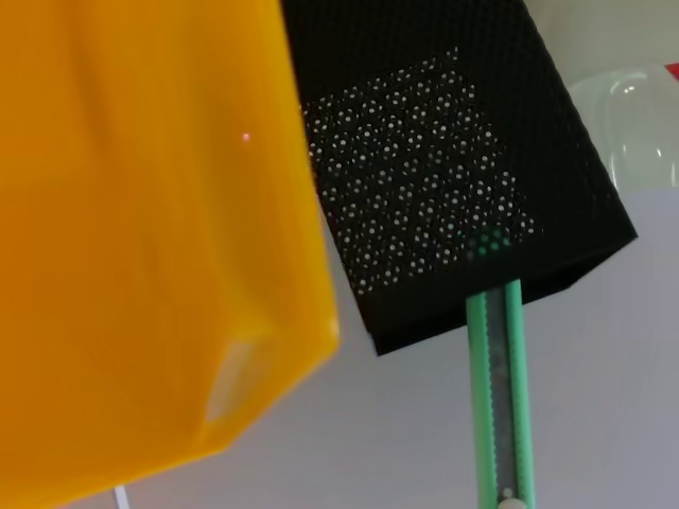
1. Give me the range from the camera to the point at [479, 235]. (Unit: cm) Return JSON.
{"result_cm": 16.4}
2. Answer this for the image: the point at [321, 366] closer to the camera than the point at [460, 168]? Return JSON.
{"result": false}
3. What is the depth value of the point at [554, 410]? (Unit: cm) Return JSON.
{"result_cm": 33.7}
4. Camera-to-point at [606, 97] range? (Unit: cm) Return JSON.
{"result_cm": 34.3}
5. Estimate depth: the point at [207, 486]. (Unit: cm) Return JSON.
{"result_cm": 28.3}
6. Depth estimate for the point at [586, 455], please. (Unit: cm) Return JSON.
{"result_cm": 33.3}
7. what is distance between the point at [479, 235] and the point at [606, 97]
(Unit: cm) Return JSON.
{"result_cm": 22.1}
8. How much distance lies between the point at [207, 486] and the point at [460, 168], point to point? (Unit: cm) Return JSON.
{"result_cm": 19.1}
